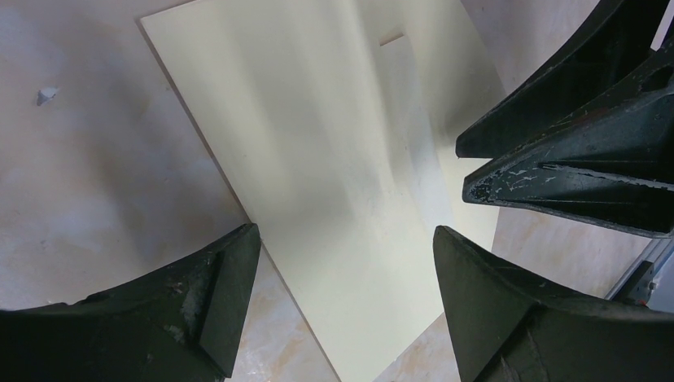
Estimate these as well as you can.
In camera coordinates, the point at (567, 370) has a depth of 0.060 m.
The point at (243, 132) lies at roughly 0.142 m from the camera.
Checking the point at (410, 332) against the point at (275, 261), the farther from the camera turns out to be the point at (410, 332).
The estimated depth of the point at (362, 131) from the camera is 0.172 m.
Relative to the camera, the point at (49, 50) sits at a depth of 0.105 m.
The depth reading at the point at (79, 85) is 0.111 m.
